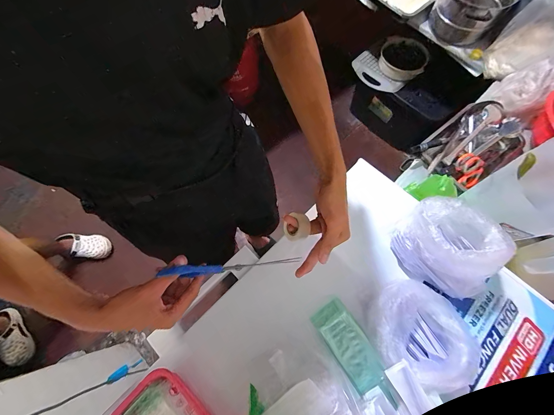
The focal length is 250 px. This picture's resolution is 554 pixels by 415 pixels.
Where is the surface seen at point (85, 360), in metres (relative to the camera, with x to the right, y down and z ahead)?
(-0.678, 0.543, 0.873)

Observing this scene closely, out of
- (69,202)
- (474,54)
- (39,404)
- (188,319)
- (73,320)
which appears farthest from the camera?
(69,202)

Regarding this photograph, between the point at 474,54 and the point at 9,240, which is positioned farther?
the point at 474,54

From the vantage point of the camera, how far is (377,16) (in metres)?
1.228

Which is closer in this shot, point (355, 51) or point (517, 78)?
point (517, 78)

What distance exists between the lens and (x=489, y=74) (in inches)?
36.28

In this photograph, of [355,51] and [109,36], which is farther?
[355,51]

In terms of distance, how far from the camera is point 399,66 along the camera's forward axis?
49.98 inches

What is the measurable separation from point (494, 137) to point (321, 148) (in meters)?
0.723

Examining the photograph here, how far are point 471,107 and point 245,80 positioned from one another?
2.592 feet

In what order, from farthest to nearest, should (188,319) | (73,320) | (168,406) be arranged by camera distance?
(188,319) → (168,406) → (73,320)

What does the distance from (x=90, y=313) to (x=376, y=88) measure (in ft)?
5.130

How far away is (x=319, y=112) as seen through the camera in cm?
37.3

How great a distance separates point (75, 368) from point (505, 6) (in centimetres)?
195.9

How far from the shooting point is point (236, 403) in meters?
0.419

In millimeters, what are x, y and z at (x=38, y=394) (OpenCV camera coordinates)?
(-653, 512, 675)

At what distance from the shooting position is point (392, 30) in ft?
3.984

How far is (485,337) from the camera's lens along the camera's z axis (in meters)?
0.471

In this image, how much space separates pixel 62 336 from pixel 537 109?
221.7cm

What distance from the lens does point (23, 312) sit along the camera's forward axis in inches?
48.76

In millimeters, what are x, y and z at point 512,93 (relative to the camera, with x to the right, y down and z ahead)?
(787, -382, 823)

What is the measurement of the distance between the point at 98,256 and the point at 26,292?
1187 millimetres

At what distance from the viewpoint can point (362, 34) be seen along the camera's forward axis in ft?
4.295
